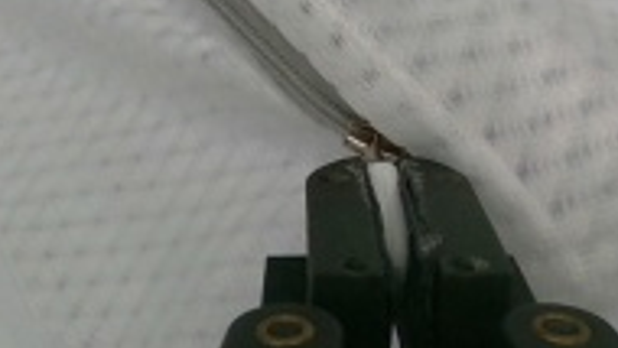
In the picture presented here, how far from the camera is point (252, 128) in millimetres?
144

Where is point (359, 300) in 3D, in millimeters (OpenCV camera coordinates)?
(6, 14, 76)

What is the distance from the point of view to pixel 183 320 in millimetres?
132

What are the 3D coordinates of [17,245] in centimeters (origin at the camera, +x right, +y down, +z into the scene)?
(-6.3, 1.6, 15.5)

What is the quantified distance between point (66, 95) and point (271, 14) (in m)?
0.06

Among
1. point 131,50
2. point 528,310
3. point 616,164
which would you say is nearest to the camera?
point 528,310

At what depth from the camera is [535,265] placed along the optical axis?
10.2cm

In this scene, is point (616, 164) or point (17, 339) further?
point (17, 339)

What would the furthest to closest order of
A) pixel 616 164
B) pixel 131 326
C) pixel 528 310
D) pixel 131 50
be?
pixel 131 50 > pixel 131 326 > pixel 616 164 > pixel 528 310

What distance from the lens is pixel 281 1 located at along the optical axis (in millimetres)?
127

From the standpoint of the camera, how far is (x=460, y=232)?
0.08 meters

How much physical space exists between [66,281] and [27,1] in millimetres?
77

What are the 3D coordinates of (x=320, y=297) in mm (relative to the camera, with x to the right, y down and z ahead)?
(1, 13, 76)

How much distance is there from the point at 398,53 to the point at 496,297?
0.184 feet

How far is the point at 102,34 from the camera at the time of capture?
0.553 ft

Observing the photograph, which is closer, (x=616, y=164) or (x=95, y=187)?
(x=616, y=164)

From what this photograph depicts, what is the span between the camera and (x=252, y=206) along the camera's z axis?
0.14 metres

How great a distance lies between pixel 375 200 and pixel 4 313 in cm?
9.6

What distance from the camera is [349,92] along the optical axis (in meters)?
0.12

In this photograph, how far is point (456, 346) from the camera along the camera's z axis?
0.07 metres

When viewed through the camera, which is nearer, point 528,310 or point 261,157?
point 528,310

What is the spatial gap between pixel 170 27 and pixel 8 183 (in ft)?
0.17

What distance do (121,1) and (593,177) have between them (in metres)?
0.11
